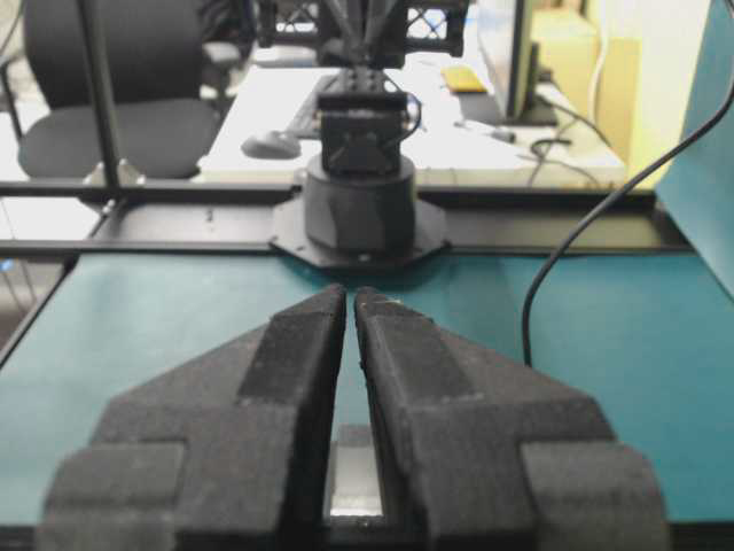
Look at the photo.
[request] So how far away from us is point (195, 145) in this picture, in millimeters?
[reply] It's 1649 millimeters away.
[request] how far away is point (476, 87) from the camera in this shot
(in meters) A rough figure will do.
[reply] It's about 1.39 meters away.
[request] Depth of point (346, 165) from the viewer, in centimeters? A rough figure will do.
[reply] It's 72 centimeters away.
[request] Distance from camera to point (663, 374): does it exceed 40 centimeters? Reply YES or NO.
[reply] YES
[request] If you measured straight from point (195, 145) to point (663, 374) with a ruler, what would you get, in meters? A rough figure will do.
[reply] Estimated: 1.25 meters.
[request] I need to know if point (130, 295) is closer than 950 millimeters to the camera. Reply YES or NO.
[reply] YES
